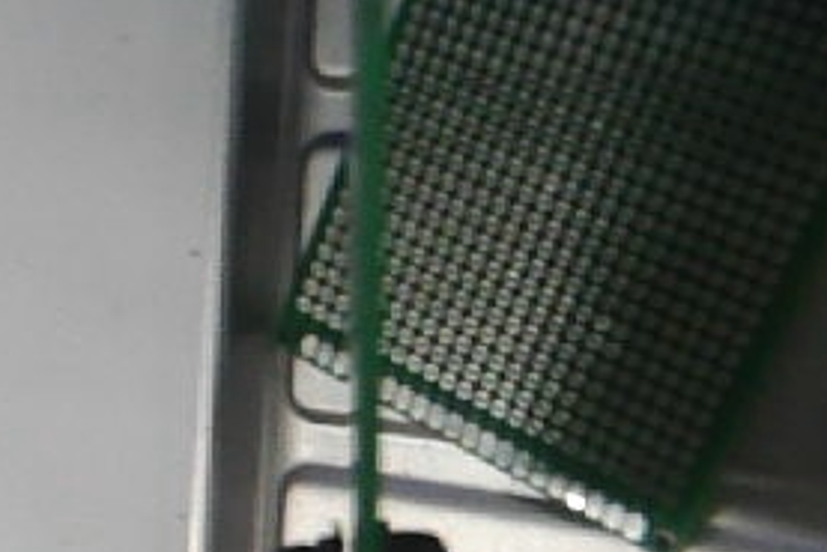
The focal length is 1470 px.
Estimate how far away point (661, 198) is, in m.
0.171
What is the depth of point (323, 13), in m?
0.195
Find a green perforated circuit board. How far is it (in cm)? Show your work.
Location: (664, 7)
Opposite edges: (389, 35), (824, 224)
Size in the image = √((824 − 389)² + (224 − 35)²) = 474 px
Actual size ≈ 5.9 cm
Distance from the camera = focal length × actual size / size in the image = 1470 × 5.9 / 474 = 18.3 cm
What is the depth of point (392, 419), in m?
0.191
